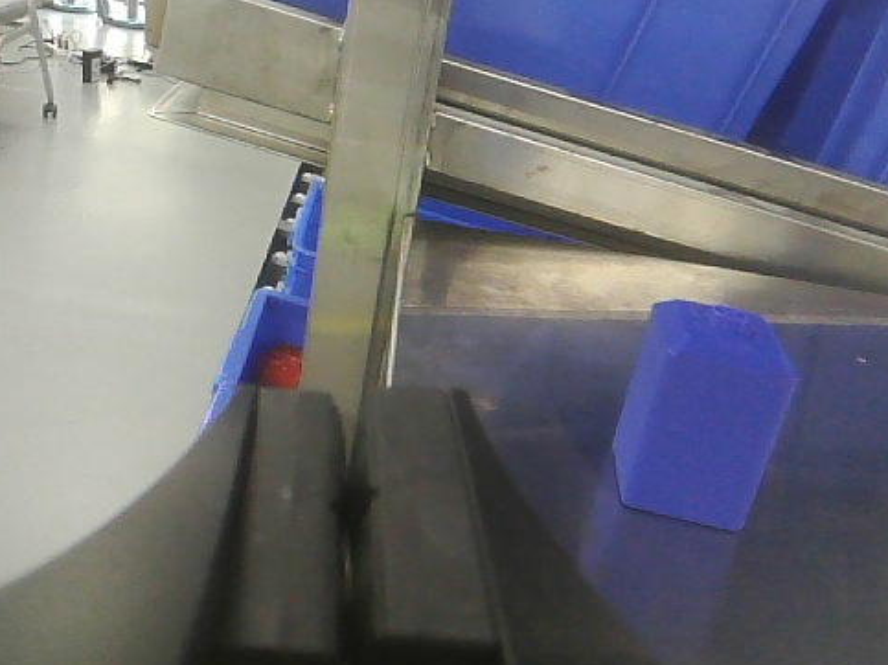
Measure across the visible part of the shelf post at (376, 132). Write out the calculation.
Real size: about 6.0 cm
Edge pixels: (334, 126), (426, 141)
Size in the image = sqrt((426 - 334)^2 + (141 - 126)^2) = 93 px
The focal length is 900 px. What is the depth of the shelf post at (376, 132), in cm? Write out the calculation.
Depth = focal length * real size / size in the image = 900 * 6.0 / 93 = 58.1 cm
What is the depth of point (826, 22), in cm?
70.1
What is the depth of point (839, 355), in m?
0.501
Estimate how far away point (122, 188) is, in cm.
265.9
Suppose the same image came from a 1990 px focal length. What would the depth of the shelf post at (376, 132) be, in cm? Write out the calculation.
Depth = focal length * real size / size in the image = 1990 * 6.0 / 93 = 128.4 cm
